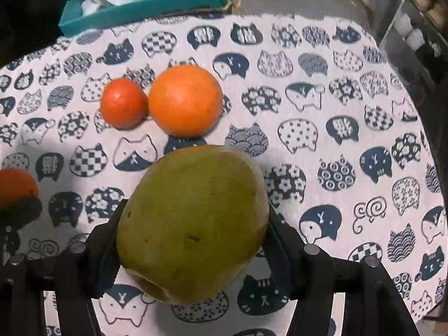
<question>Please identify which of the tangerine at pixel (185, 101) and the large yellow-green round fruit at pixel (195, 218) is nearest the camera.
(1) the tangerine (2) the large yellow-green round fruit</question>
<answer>2</answer>
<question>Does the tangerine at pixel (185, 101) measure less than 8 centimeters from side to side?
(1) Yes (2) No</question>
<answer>1</answer>
